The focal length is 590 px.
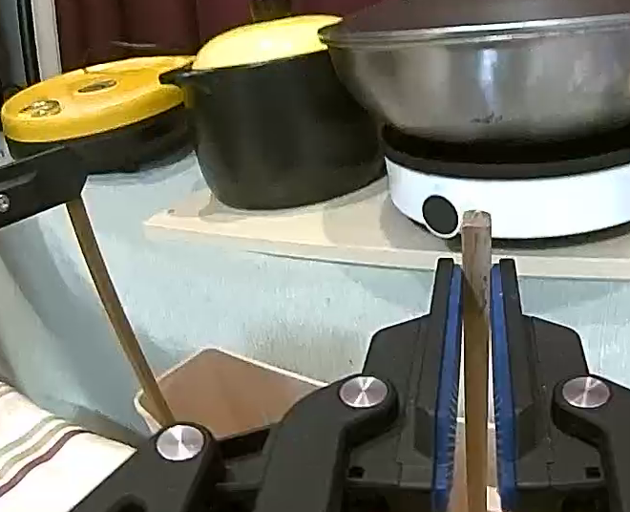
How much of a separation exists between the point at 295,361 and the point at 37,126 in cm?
46.2

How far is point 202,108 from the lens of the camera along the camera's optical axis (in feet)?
1.86

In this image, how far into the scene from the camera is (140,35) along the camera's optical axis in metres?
1.11

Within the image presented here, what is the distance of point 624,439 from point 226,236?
506 millimetres

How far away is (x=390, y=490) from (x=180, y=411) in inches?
9.39

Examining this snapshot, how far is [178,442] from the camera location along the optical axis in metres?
0.08

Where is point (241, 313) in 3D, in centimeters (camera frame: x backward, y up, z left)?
(-48.3, -4.8, 6.1)

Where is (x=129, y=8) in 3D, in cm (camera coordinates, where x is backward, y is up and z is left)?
(-109.7, 47.4, 40.6)

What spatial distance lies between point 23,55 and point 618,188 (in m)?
1.09

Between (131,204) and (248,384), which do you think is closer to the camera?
(248,384)

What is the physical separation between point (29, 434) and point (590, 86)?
1.787 ft

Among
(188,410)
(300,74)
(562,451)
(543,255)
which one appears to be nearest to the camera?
(562,451)

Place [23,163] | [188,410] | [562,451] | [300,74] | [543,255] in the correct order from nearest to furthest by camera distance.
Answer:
[562,451], [23,163], [188,410], [543,255], [300,74]

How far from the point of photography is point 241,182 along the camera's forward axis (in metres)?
0.59

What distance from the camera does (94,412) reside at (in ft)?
2.24

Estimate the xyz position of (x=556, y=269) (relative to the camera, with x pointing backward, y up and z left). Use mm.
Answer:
(-387, -13, -167)

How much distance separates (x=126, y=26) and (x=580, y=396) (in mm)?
1225

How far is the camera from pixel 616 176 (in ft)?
1.15

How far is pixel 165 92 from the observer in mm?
716

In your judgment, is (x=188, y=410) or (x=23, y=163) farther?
(x=188, y=410)

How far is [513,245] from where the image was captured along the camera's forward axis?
415 mm

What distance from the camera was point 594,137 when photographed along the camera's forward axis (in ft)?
1.16

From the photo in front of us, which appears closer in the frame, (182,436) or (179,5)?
(182,436)
